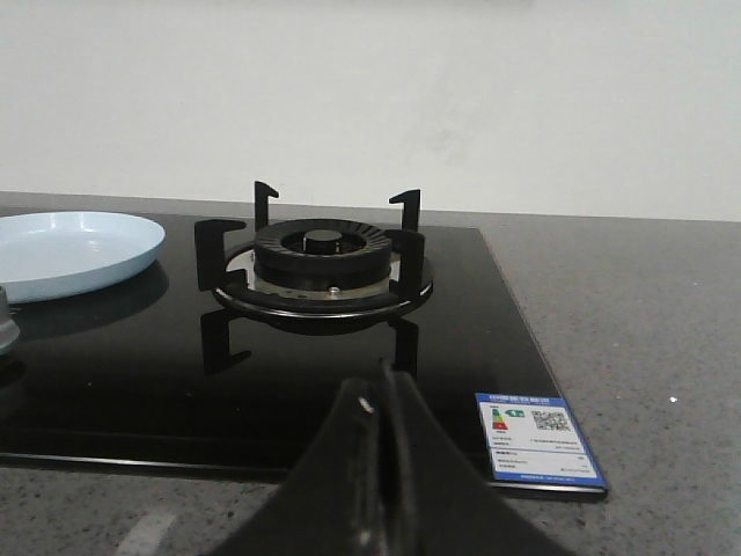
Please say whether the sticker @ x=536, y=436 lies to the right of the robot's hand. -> Yes.
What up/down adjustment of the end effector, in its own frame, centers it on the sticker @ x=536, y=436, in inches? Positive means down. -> 3.9
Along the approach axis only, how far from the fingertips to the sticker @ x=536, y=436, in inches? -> 4.9
